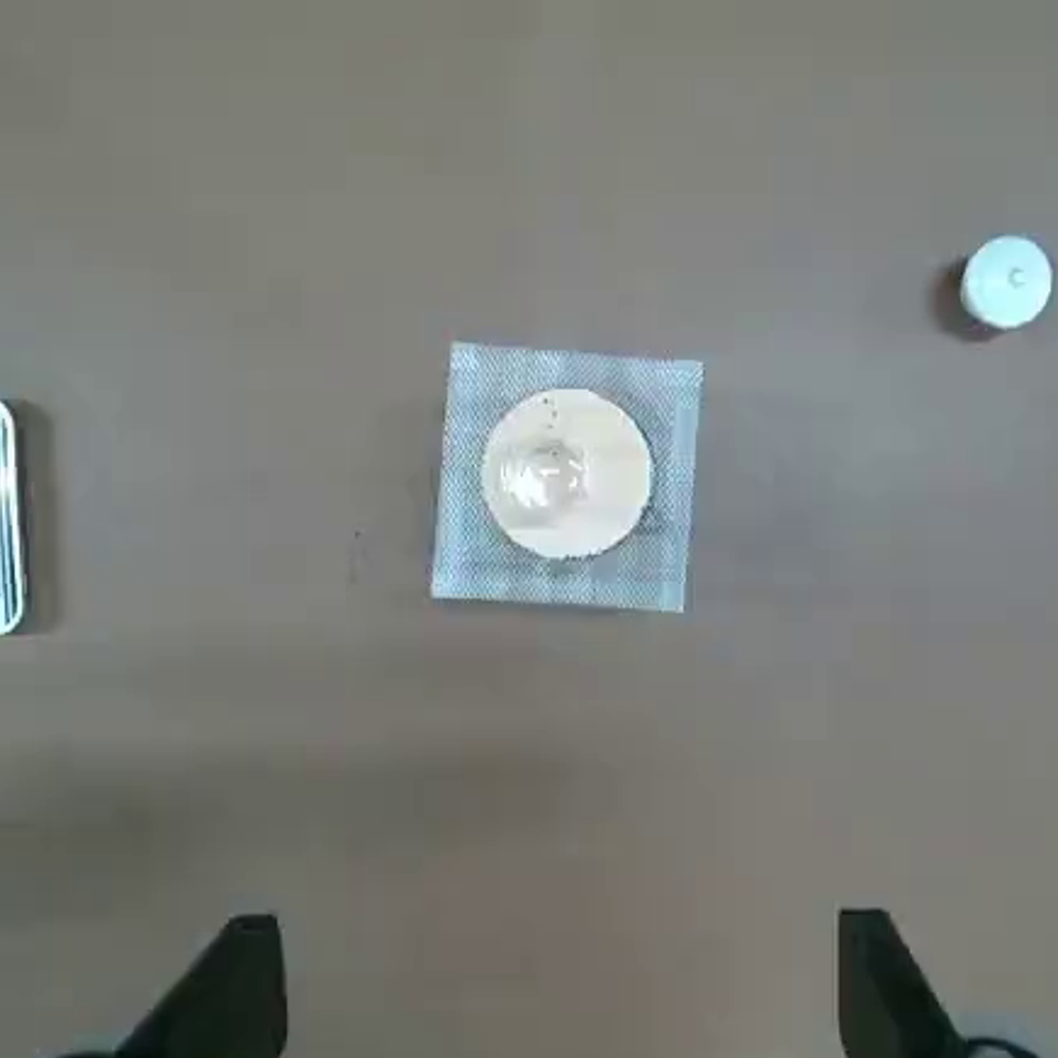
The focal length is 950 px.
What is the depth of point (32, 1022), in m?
0.62
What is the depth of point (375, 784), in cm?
60.7
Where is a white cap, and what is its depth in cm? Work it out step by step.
Position in the image: (1010, 278)
Endpoints: (1006, 237), (1006, 329)
Size in pixels = 329 − 237 = 92 px
Physical size ≈ 5.2 cm
Depth = focal length × physical size / size in pixels = 950 × 5.2 / 92 = 53.7 cm
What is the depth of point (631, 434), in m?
0.46
